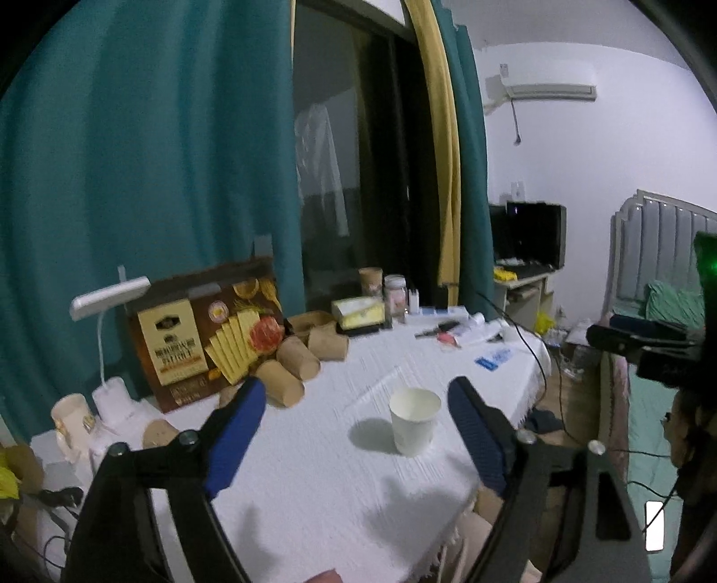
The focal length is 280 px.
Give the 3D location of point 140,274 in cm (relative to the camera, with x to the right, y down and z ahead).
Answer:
(-47.2, -7.0, 46.8)

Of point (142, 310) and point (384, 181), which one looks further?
point (384, 181)

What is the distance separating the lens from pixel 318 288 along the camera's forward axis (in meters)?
1.426

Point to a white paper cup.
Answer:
(413, 420)

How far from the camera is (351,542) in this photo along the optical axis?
9.04 inches

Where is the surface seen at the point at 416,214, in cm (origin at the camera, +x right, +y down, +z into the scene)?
(31.3, -46.8, 131.9)

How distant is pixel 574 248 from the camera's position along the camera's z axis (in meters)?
1.704

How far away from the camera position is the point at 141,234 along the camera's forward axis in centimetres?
44.9

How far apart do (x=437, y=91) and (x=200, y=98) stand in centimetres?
101.3

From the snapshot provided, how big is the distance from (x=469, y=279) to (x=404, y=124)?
0.858 metres

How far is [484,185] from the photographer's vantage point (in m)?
1.129

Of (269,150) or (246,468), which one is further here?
(269,150)

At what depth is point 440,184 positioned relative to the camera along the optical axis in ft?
3.667

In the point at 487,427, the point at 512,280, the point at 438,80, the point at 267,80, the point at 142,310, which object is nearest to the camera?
the point at 487,427

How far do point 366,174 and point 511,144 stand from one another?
1.462 meters

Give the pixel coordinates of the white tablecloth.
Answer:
[314,471]

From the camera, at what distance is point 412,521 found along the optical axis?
9.90 inches

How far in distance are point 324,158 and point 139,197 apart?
4.198ft

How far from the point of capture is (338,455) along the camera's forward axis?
37.0 centimetres
